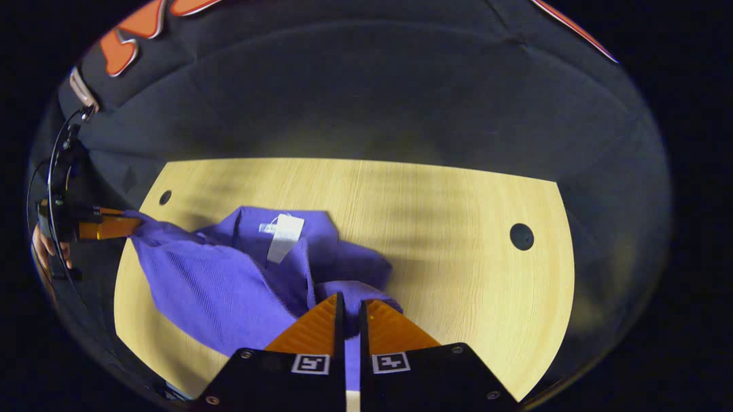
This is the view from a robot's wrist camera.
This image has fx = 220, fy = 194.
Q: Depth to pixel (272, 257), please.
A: Approximately 31.3cm
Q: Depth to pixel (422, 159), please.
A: Approximately 37.9cm
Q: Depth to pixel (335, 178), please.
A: Approximately 40.0cm
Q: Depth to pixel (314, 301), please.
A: Approximately 14.5cm
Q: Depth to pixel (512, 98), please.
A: Approximately 18.0cm
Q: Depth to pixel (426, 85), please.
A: Approximately 19.7cm
